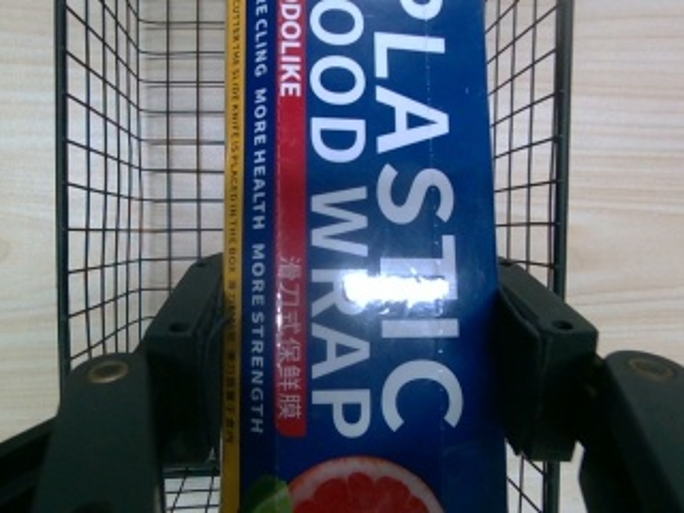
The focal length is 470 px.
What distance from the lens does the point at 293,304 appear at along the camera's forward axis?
7.7 centimetres

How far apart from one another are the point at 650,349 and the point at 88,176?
26.2 cm

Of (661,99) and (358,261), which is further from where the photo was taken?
(661,99)

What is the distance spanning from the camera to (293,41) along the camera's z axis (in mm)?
84

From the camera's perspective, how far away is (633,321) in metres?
0.237

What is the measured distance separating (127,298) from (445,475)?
16.6 centimetres

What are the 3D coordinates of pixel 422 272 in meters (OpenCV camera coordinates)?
(0.014, 0.003, 0.083)

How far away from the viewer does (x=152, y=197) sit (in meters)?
0.200

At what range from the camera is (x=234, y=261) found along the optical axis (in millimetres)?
80

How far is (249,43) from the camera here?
85mm

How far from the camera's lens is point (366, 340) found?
0.078m

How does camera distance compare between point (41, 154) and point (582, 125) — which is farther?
point (582, 125)

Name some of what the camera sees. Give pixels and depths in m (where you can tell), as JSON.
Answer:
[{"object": "basket mesh", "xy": [142, 161]}, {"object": "box", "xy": [387, 266], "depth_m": 0.081}]

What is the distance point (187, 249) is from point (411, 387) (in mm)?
152

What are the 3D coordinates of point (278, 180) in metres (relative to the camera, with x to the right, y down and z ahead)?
(-0.011, -0.013, 0.080)

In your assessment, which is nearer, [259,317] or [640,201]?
[259,317]

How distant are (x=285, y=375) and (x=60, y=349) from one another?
91mm

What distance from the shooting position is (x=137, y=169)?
0.653ft
